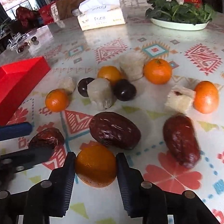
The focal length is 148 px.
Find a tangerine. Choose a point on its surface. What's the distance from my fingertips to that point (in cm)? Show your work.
Where the fingertips would meet: pixel (95, 158), depth ≈ 12.9 cm
Tangerine: pixel (96, 165), depth ≈ 10.4 cm
Ahead = object depth − fingertip depth = 10.4 − 12.9 = -2.5 cm
Right of the fingertips ≈ 0.0 cm
Down from the fingertips ≈ -0.2 cm
Distance = √(ahead² + right² + down²) = √((-2.5)² + 0.0² + (-0.2)²) = 2.5 cm
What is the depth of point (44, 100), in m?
0.24
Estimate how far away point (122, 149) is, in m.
0.13
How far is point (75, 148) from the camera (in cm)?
16.3
